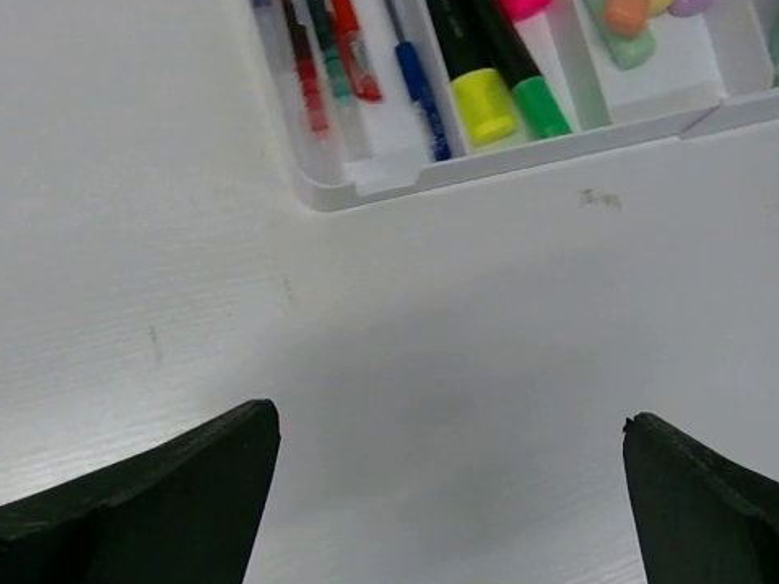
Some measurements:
**Question:** How far away from the fingertips is the orange marker at <626, 10>?
A. 273 millimetres
B. 143 millimetres
**Answer:** A. 273 millimetres

